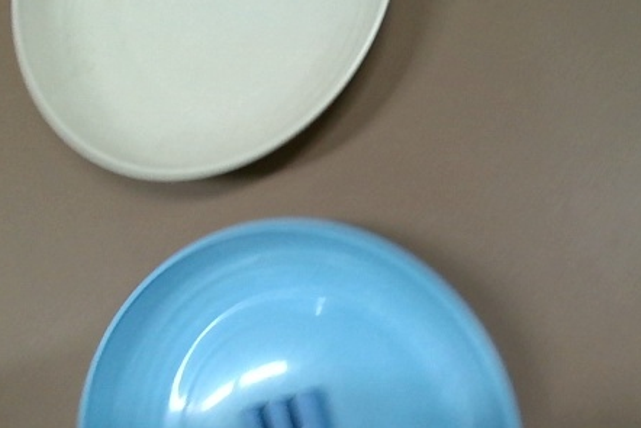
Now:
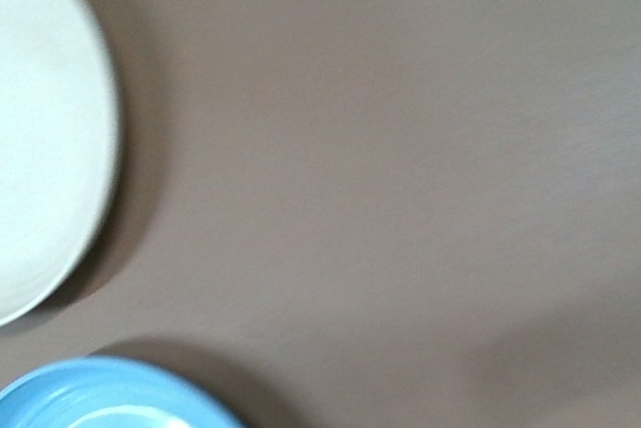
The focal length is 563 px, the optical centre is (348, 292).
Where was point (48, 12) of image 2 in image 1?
out of view
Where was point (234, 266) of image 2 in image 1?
[542, 116]
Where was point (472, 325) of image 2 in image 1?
out of view
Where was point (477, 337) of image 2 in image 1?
out of view
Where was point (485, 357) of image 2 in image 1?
out of view
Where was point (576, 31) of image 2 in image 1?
out of view
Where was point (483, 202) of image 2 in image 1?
out of view
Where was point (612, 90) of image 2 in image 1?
out of view
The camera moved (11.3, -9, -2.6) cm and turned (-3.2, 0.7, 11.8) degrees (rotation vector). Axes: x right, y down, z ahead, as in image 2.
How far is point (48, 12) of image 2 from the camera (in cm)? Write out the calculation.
In image 1: out of view, so can't triangulate
Estimated depth ≈ 26.0 cm
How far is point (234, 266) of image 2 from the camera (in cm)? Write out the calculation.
In image 1: (542, 116)
Lens distortion: small
With the camera's turn undone = (542, 116) rotated by (3.2, -0.7, -11.8) degrees = (494, 46)
Parallax in x = 494 − 234 = 260 px
Pixels from centre = 494 − 348 = 146 px
Depth = (focal length × move right − pixels from centre × move ahead) ÷ parallax = (563 × 11.3 − 146 × (-2.6)) ÷ 260 = (6361.9 − (-379.6)) ÷ 260 = 6741.5 ÷ 260 = 25.9 cm
